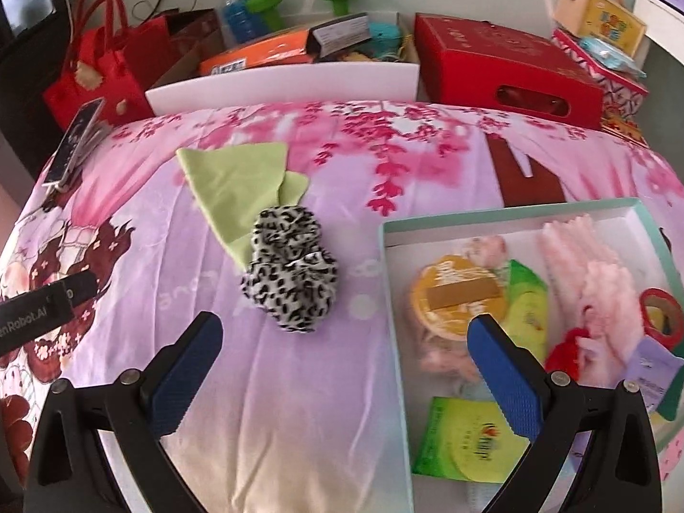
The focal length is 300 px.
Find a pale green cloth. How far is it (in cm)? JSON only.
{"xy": [234, 182], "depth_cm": 26.2}
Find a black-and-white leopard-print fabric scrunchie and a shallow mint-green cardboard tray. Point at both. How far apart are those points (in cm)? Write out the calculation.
Black-and-white leopard-print fabric scrunchie: at (290, 278), depth ≈ 15.8 cm
Shallow mint-green cardboard tray: at (410, 224), depth ≈ 19.9 cm
Difference across the image ≈ 8.1 cm
Depth difference = 19.9 - 15.8 = 4.1 cm
Distance = √(difference across the image² + depth difference²) = √(8.1² + 4.1²) = 9.1 cm
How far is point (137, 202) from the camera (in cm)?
25.9
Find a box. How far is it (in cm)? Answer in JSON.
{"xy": [474, 64], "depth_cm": 34.8}
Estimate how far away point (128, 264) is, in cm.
21.5
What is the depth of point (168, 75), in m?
0.404
